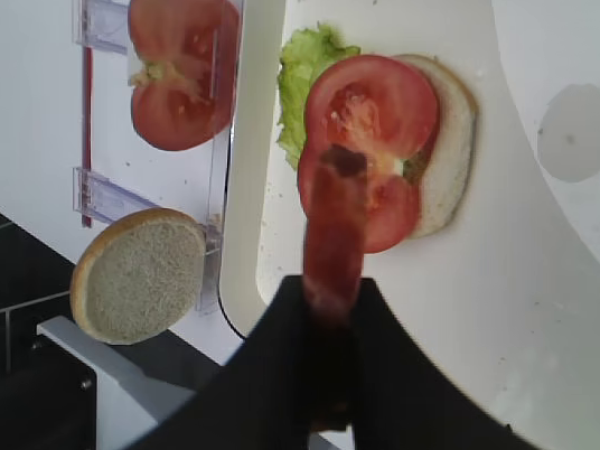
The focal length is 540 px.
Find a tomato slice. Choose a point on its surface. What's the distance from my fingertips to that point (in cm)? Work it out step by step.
Where the fingertips would meet: at (330, 320), depth ≈ 11.9 cm
Tomato slice: at (183, 22), depth ≈ 29.3 cm
Forward = object depth − fingertip depth = 29.3 − 11.9 = 17.4 cm
Right of the fingertips ≈ -7.9 cm
Down from the fingertips ≈ -11.1 cm
Total distance = √(forward² + right² + down²) = √(17.4² + (-7.9)² + (-11.1)²) = 22.1 cm
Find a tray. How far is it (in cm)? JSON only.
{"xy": [545, 302], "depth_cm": 24.5}
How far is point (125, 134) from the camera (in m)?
0.407
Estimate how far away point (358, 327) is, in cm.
9.3
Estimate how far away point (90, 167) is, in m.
0.442
